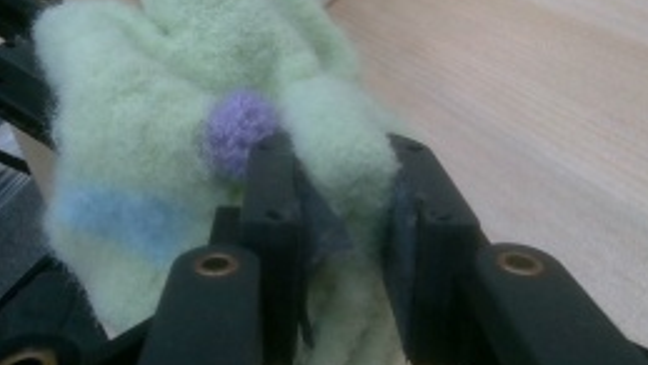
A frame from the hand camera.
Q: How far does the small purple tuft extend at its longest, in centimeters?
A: 1.4 cm.
